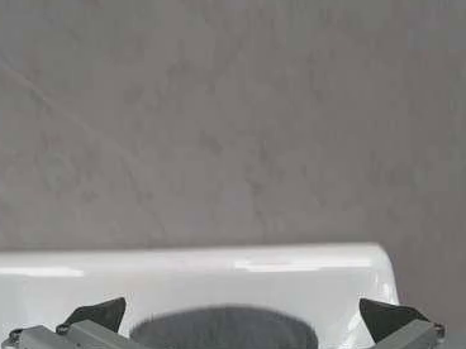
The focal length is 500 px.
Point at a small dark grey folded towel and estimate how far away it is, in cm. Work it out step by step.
Pixel: (223, 328)
Opposite edges: (134, 326), (312, 328)
Size in pixels = √((312 − 134)² + (328 − 326)²) = 178 px
Physical size ≈ 10.2 cm
Depth = focal length × physical size / size in pixels = 500 × 10.2 / 178 = 28.7 cm
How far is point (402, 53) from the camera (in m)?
0.274
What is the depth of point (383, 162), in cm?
29.5
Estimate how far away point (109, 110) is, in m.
0.277
